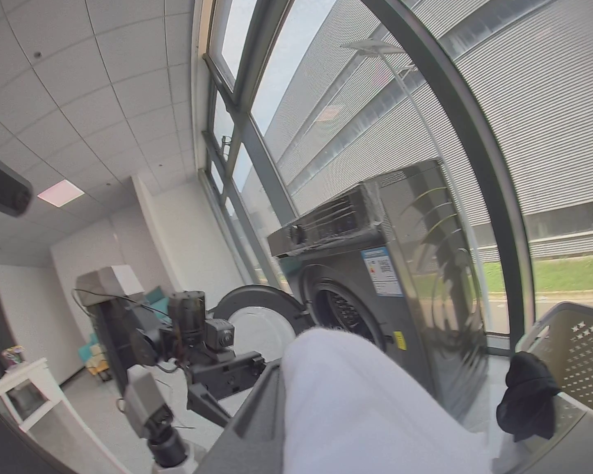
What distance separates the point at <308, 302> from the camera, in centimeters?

80 cm

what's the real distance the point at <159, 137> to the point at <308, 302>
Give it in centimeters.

329 cm

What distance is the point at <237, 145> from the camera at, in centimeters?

243 cm

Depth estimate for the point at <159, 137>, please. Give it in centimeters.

267 cm

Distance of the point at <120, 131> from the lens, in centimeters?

208 cm

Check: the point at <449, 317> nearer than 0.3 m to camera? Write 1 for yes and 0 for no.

0

